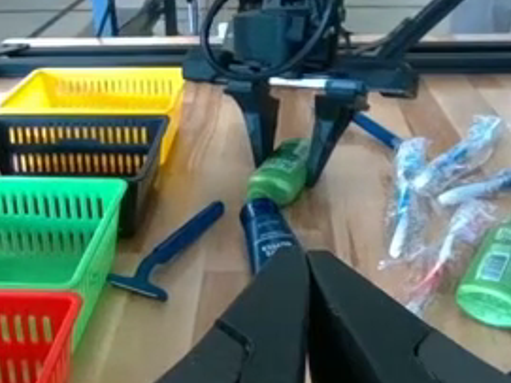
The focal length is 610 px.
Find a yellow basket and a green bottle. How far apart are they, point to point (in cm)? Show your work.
Yellow basket: at (106, 89), depth ~ 61.0 cm
Green bottle: at (278, 178), depth ~ 46.0 cm
Gap across the image ~ 18.6 cm
Depth gap = 61.0 - 46.0 = 15.0 cm
Straight-line distance = sqrt(gap across the image**2 + depth gap**2) = sqrt(18.6**2 + 15.0**2) = 23.9 cm
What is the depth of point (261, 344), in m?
0.07
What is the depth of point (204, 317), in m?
0.36
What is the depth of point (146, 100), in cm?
60.8
